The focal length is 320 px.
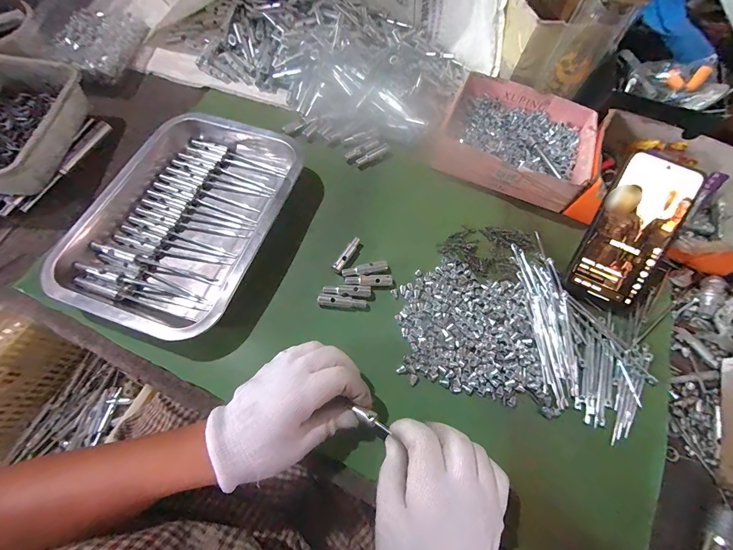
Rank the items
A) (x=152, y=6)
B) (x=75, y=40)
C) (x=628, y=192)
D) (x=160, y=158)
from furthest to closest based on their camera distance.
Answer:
1. (x=152, y=6)
2. (x=75, y=40)
3. (x=160, y=158)
4. (x=628, y=192)

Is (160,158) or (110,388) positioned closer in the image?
(160,158)

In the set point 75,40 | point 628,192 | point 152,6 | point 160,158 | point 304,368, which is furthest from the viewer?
point 152,6

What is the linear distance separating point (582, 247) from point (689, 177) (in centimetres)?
11.8

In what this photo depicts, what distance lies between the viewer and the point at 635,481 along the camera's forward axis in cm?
28.6

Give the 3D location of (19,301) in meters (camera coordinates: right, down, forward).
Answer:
(-0.368, 0.028, 0.342)

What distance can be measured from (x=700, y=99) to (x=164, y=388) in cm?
66.8

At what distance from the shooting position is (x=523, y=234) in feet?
1.256

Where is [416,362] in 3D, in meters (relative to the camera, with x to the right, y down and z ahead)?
(0.050, 0.087, 0.322)

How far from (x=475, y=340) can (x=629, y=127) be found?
0.342m

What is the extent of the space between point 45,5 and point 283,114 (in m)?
0.380

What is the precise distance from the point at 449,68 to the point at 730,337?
1.567 feet

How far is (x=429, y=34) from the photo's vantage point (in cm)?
51.9

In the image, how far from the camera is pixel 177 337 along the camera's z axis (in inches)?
11.26

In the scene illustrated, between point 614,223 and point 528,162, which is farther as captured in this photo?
point 528,162

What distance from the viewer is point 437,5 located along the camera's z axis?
0.503 m

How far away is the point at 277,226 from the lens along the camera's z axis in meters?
0.342

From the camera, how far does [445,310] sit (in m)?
0.344

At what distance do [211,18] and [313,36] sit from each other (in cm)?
19.3

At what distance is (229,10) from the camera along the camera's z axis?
52.2cm

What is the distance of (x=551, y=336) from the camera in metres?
0.337

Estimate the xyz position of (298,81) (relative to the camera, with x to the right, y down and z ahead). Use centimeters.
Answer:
(-9.4, -27.0, 45.1)

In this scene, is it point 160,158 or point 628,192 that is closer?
point 628,192
